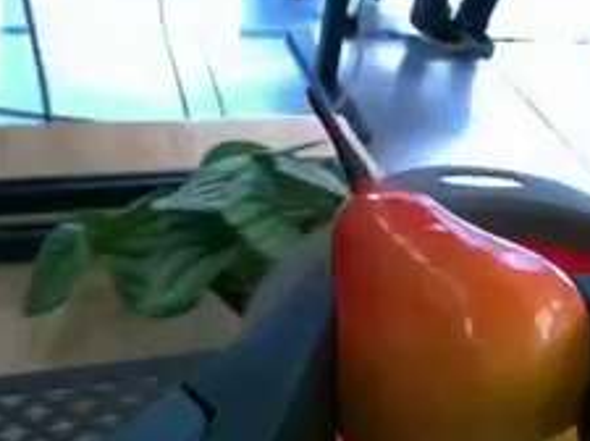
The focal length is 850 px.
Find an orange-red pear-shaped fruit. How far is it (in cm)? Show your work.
Location: (452, 332)
Edge pixels: (335, 304), (578, 289)
Apparent size = √((578 - 335)² + (304 - 289)²) = 243 px
Actual size ≈ 2.7 cm
Depth = focal length × actual size / apparent size = 850 × 2.7 / 243 = 9.4 cm
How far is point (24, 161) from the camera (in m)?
0.662
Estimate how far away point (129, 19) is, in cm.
293.6
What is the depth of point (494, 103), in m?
2.869
